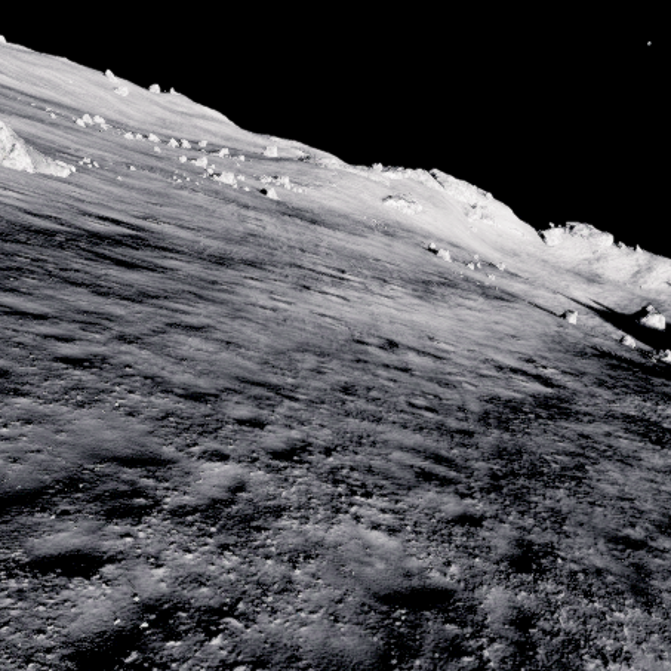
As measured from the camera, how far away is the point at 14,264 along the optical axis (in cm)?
1236

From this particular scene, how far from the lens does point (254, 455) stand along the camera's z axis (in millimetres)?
7675

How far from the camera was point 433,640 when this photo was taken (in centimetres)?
526

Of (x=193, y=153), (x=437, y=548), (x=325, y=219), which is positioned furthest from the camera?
(x=193, y=153)

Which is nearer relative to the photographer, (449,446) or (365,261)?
(449,446)

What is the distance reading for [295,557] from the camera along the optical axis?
5.80 meters

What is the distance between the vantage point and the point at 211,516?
6.01 meters

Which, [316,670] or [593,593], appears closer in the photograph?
[316,670]

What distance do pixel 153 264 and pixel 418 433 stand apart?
11452 millimetres

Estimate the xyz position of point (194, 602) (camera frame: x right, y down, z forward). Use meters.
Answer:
(-1.34, 2.58, 4.74)

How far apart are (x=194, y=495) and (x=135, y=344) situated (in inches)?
198

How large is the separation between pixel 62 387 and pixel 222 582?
4.45 m

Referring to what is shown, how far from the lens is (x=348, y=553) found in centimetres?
621

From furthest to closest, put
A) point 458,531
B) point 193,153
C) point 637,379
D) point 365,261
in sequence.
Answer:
point 193,153, point 365,261, point 637,379, point 458,531

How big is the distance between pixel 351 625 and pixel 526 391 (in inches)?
575

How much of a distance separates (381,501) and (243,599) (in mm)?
3149

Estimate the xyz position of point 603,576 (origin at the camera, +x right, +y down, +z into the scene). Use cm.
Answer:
(441, 395, 762)

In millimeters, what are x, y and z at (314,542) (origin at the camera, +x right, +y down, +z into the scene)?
(-246, 2660, 6186)

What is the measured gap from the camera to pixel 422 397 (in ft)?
43.6

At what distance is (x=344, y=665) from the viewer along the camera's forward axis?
4592mm

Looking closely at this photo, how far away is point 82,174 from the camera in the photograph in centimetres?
3134

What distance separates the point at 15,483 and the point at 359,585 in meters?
4.04

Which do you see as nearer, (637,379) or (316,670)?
(316,670)
